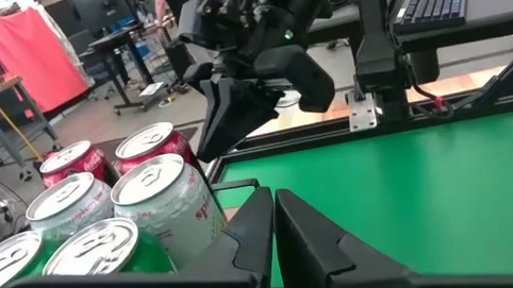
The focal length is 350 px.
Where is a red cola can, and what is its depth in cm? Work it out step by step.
Pixel: (81, 158)
Edge pixels: (41, 164), (107, 162)
Size in the image = √((107 - 41)² + (164 - 162)²) = 66 px
Physical size ≈ 6.1 cm
Distance from the camera = focal length × physical size / size in the image = 350 × 6.1 / 66 = 32.3 cm
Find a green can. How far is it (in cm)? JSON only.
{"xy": [112, 249], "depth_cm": 17.3}
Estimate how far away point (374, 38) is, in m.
0.572
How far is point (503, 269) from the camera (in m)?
0.363
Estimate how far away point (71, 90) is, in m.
5.065
